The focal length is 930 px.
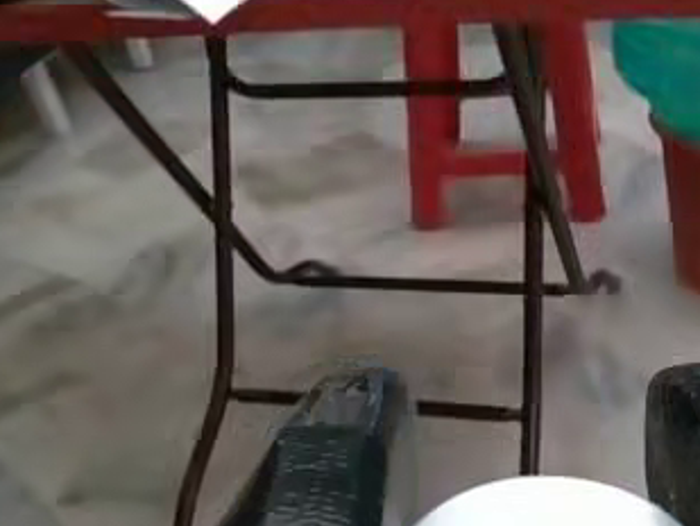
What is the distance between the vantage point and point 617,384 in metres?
1.22

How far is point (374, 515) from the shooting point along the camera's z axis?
6.6cm

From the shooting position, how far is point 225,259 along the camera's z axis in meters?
1.11

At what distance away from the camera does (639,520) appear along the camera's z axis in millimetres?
78

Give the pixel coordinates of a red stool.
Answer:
[436, 128]

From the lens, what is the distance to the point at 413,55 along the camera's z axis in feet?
4.12
